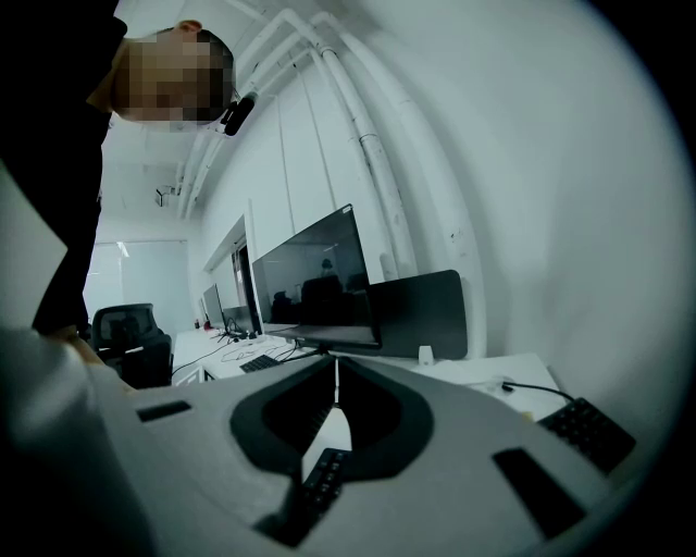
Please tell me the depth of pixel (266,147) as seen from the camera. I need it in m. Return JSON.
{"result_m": 0.991}
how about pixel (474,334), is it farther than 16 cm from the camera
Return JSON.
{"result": true}
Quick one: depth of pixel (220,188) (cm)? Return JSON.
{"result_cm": 163.8}
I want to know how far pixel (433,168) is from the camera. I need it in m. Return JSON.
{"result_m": 0.388}
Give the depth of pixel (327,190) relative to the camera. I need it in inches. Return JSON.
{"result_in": 28.4}
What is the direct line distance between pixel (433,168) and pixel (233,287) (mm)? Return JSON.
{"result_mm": 2259}
